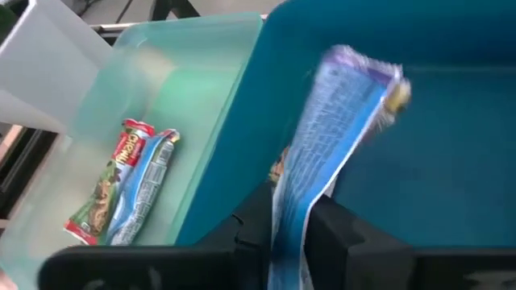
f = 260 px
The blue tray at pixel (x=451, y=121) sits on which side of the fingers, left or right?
right
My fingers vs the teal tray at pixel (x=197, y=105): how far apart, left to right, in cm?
left by 7.8 cm
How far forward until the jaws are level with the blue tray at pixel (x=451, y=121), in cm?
6.8 cm
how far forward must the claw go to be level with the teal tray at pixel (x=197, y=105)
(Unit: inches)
7.3 in
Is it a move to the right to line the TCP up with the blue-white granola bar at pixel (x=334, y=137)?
yes
